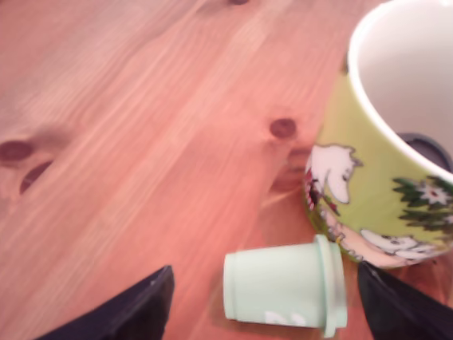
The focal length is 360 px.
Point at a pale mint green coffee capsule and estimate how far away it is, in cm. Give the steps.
Location: (284, 286)
Edges: (223, 293), (344, 284)
Apparent span = sqrt((344 - 223)^2 + (293 - 284)^2) = 121 px
Real span ≈ 4.3 cm
Depth = focal length * real span / apparent span = 360 * 4.3 / 121 = 12.8 cm
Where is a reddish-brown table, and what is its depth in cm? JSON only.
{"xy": [135, 143], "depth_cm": 17.5}
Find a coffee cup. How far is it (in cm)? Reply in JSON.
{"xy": [391, 199], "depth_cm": 10.9}
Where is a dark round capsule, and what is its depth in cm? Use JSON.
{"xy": [429, 149], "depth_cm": 13.2}
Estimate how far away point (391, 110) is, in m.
0.16
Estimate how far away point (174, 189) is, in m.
0.17
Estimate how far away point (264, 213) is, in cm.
16.7
